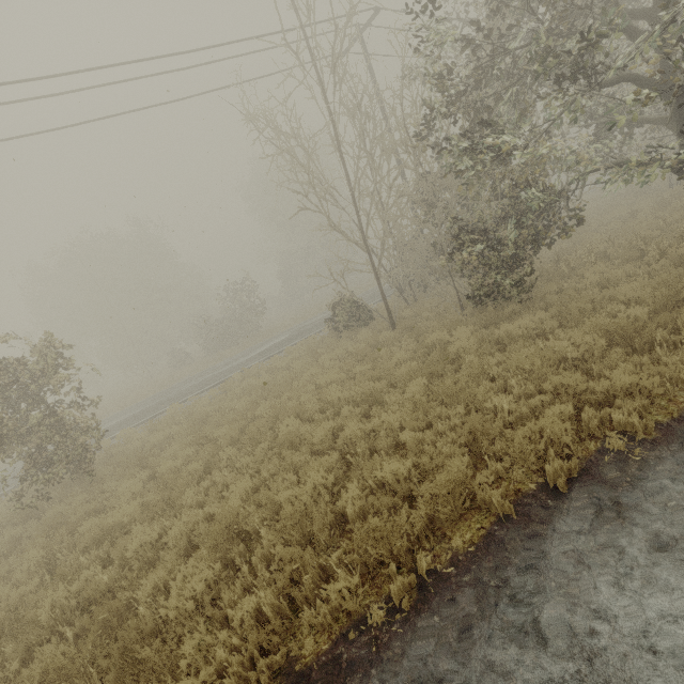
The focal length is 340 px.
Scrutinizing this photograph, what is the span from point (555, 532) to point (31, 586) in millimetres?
8438

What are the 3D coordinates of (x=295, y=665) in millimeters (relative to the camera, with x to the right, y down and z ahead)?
(-481, 3344, 3537)

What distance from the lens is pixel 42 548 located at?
721 cm

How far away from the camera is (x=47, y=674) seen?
4180mm

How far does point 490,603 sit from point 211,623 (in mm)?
3311

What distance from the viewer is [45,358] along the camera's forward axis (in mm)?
10242

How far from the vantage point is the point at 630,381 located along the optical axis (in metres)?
4.85

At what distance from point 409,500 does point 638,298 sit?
673cm

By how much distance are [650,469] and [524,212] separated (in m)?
8.13

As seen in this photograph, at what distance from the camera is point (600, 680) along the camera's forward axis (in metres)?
2.65

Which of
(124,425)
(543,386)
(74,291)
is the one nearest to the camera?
(543,386)

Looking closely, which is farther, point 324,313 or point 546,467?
point 324,313

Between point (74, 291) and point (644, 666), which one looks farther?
point (74, 291)

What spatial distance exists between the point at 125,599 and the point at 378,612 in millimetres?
4148

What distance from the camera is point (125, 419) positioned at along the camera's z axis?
17953 mm

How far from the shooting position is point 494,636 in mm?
3172

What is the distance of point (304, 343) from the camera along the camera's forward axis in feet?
58.5

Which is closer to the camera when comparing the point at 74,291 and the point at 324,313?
the point at 324,313

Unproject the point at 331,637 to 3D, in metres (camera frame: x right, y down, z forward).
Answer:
(-0.11, 3.15, 3.65)

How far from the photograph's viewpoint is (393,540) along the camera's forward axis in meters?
4.08

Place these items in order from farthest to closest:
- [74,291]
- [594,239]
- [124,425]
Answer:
1. [74,291]
2. [124,425]
3. [594,239]

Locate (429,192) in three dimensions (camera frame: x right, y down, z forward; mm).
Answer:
(2825, -4836, 11094)
